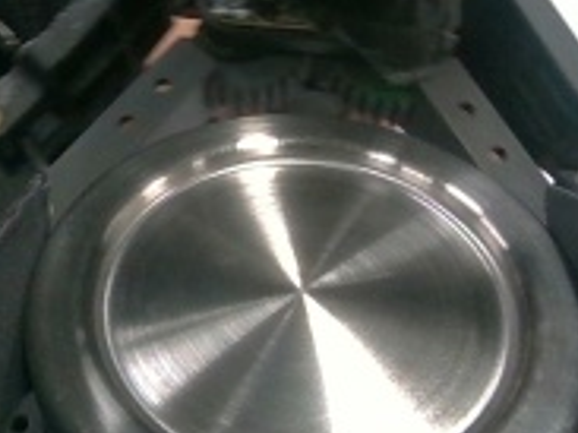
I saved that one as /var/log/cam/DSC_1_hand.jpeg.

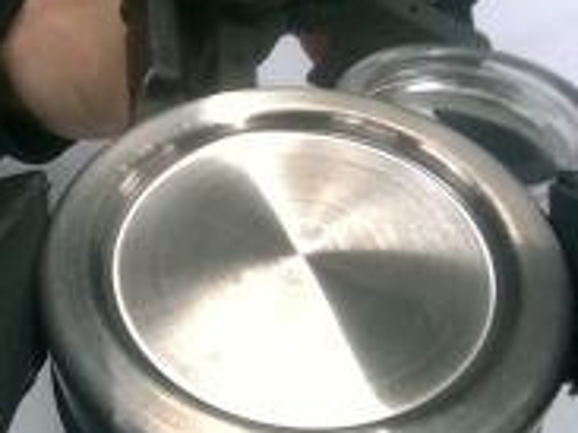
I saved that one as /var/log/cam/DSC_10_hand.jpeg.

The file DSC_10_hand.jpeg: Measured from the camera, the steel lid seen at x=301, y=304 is 8.2 centimeters away.
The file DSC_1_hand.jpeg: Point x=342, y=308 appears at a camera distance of 8.2 centimeters.
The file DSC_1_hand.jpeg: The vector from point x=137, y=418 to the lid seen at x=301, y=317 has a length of 2.1 centimeters.
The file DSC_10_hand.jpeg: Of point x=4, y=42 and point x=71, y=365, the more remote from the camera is point x=4, y=42.
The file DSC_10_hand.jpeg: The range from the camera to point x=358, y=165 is 9.5 centimeters.
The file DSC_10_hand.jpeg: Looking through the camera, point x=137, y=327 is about 7.9 centimeters away.
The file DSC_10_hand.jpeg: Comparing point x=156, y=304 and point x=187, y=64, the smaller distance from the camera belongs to point x=156, y=304.
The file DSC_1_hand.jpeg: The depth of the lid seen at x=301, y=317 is 8.1 centimeters.
